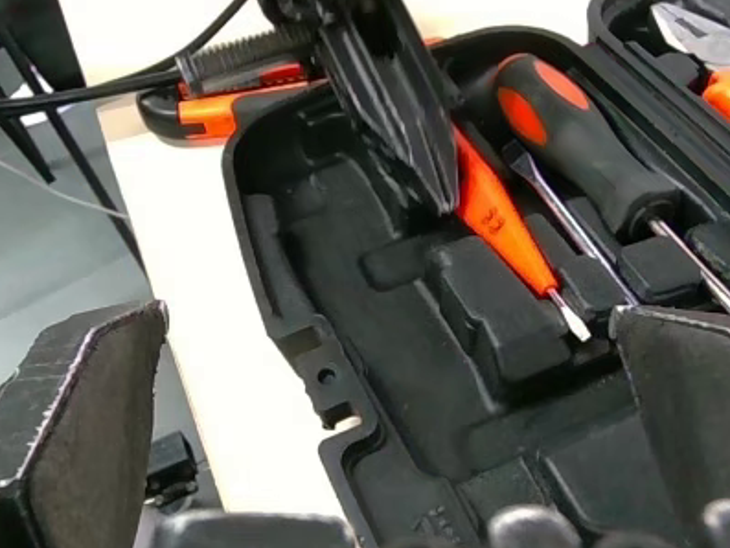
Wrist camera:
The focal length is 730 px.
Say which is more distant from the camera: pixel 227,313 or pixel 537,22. Pixel 537,22.
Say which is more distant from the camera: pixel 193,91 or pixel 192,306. Pixel 193,91.
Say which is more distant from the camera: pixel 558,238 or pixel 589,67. Pixel 589,67.
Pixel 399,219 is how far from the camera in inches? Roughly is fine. 10 in.
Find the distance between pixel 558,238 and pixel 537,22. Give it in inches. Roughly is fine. 6 in.
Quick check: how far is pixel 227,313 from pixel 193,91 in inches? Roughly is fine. 4 in.
